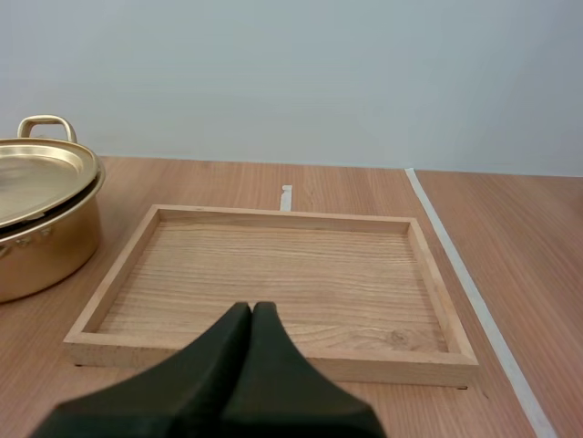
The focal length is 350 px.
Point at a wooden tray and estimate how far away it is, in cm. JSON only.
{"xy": [355, 285], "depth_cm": 28.8}
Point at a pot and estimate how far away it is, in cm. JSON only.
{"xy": [53, 237], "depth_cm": 25.9}
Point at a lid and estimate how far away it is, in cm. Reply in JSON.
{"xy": [43, 171], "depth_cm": 29.3}
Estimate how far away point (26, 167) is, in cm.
29.3
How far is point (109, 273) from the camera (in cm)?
26.7
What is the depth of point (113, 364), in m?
0.229
